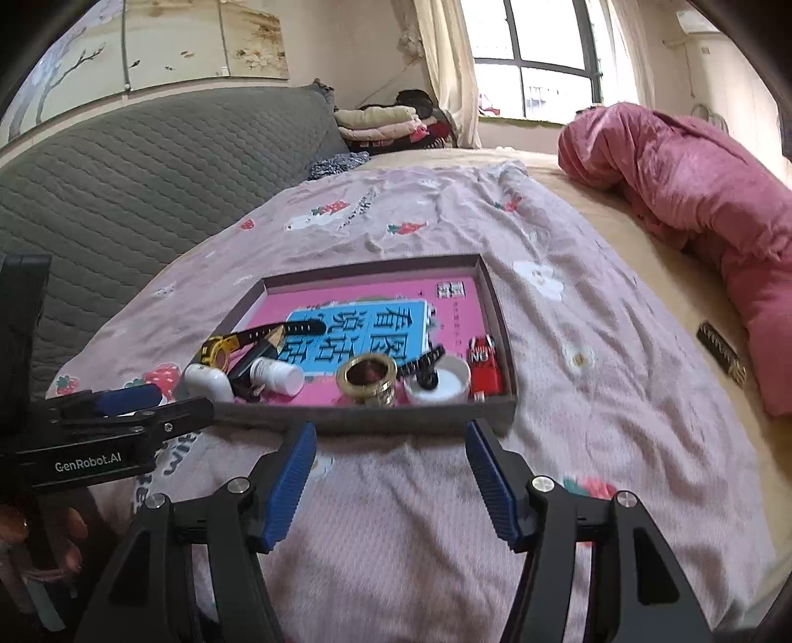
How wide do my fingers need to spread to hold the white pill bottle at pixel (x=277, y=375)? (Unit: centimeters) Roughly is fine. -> about 3 centimeters
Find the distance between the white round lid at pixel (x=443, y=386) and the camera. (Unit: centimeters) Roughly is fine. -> about 23 centimeters
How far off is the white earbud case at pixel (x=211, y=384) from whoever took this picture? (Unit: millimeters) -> about 227 millimeters
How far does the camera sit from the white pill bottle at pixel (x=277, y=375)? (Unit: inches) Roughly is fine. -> about 10 inches
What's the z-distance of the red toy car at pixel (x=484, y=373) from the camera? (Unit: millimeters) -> about 221 millimeters
